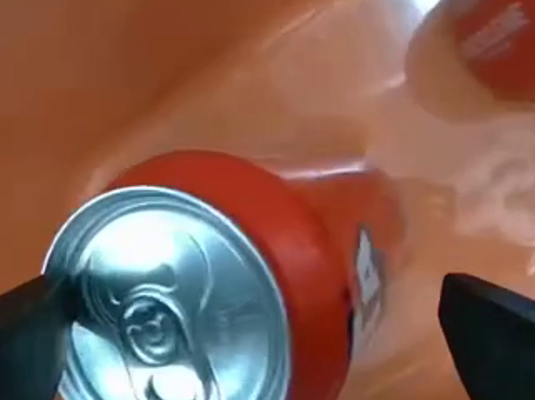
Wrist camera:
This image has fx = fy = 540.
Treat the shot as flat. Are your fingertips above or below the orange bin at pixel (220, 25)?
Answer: below
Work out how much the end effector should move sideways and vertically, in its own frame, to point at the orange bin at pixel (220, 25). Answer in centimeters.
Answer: left: 0.7 and up: 4.8
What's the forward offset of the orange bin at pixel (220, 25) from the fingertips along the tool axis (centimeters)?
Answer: 10.8
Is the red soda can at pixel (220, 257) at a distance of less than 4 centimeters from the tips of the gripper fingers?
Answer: yes
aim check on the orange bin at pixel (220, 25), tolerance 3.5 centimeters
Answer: no
